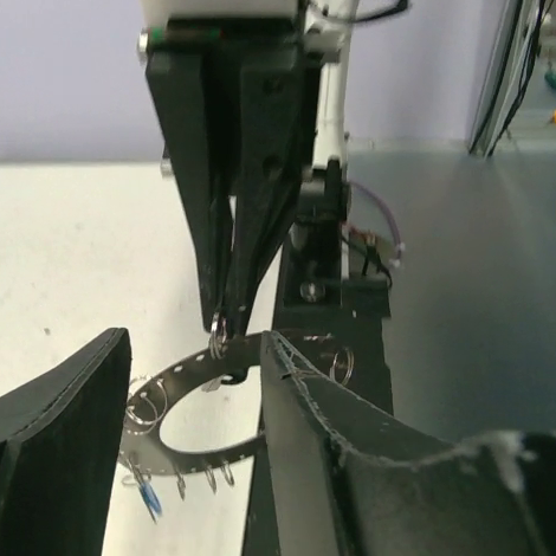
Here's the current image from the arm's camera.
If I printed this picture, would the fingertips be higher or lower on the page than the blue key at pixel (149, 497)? higher
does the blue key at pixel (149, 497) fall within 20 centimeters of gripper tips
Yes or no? no
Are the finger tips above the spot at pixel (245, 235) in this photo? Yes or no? no
